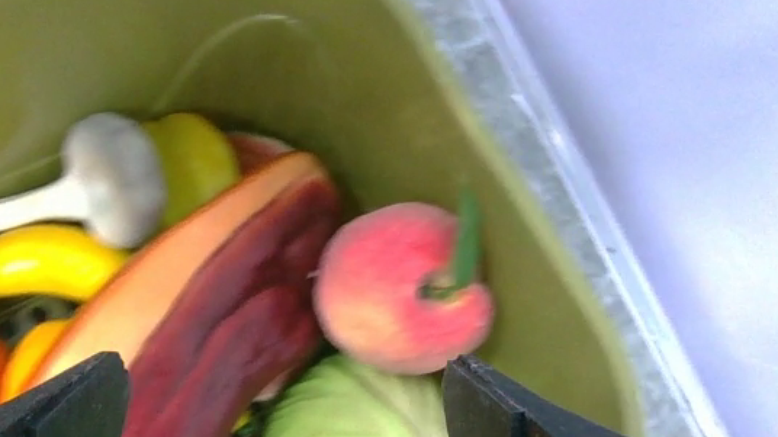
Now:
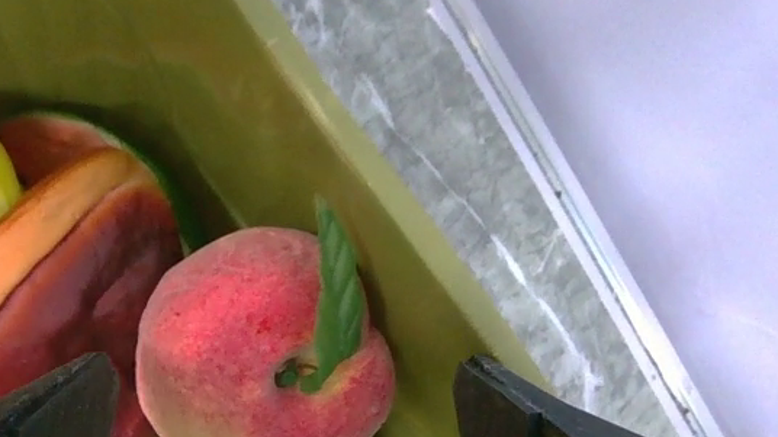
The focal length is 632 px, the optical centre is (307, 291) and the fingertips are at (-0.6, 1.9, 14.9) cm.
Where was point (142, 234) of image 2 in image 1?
[318, 210]
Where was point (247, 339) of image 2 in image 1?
[407, 256]
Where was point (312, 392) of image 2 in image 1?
[441, 302]
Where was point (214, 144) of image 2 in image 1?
[372, 156]
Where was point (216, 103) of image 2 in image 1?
[385, 124]
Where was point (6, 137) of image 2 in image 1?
[231, 138]
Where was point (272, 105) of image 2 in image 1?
[430, 123]
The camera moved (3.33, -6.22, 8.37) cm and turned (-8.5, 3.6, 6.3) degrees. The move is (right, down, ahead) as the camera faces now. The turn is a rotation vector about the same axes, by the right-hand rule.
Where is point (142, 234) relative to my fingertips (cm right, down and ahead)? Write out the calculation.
Match in image 1: (318, 210)
Lens distortion: small
Without the rotation = (318, 210) rotated by (8.5, -3.6, -6.3) degrees = (263, 114)
Parallax in x = 263 - 142 = 121 px
Pixels from centre = 263 - 307 = -44 px
Depth = (focal length * move right - pixels from centre * move ahead) / parallax = (632 * 3.33 - (-44) * 8.37) / 121 = (2104.56 - (-368.28)) / 121 = 2472.84 / 121 = 20.4 cm
Right of the camera = (x - centre x) * depth / focal length = (142 - 307) * 20.4 / 632 = -5.3 cm
Down from the camera = (y - centre y) * depth / focal length = (234 - 291) * 20.4 / 632 = -1.8 cm
Offset = (right, down, depth) - fingertips = (-5.3, -1.8, 20.4) - (-0.6, 1.9, 14.9) = (-4.7, -3.7, 5.5) cm
If I closed now, would that point be between the fingertips? no
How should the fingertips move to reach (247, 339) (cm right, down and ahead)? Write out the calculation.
Match in image 1: (407, 256)
Lens distortion: small
Without the rotation = (407, 256) rotated by (8.5, -3.6, -6.3) degrees = (359, 152)
Parallax in y = 152 - 339 = -187 px
Pixels from centre = 152 - 291 = -139 px
Depth = (focal length * move down - pixels from centre * move ahead) / parallax = (632 * (-6.22) - (-139) * 8.37) / (-187) = (-3931.04 - (-1163.43)) / (-187) = -2767.61 / (-187) = 14.8 cm
Right of the camera = (x - centre x) * depth / focal length = (247 - 307) * 14.8 / 632 = -1.4 cm
Down from the camera = (y - centre y) * depth / focal length = (339 - 291) * 14.8 / 632 = 1.1 cm
Offset = (right, down, depth) - fingertips = (-1.4, 1.1, 14.8) - (-0.6, 1.9, 14.9) = (-0.8, -0.8, -0.1) cm
If I closed now, would that point be between the fingertips? maybe
